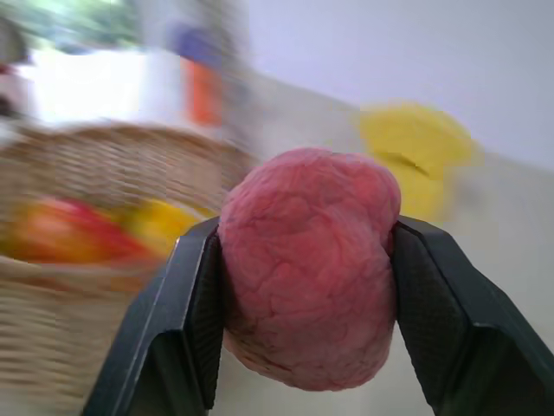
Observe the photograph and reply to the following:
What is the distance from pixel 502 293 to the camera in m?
0.06

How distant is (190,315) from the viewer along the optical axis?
0.06 meters

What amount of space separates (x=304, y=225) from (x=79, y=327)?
141 mm

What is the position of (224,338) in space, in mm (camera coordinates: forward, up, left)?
(86, -33, 12)

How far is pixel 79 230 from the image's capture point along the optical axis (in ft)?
0.71

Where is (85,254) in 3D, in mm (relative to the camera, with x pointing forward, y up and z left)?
(206, -29, 114)

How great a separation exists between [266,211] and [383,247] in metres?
0.03

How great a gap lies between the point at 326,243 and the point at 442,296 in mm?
25

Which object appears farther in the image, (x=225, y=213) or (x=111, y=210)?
(x=111, y=210)

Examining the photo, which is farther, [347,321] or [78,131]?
[78,131]

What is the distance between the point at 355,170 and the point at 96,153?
0.901 feet

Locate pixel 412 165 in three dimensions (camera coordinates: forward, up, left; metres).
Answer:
(0.381, 0.047, -0.157)

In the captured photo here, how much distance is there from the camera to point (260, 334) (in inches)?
3.07

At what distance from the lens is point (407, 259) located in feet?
0.26

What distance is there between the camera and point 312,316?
74mm

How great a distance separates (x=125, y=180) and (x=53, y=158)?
0.06m

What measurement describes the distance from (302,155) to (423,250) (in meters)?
0.04

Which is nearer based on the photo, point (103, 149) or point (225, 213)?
point (225, 213)

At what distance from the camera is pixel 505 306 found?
61mm

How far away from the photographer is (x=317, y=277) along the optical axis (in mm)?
73

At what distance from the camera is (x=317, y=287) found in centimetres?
7.3
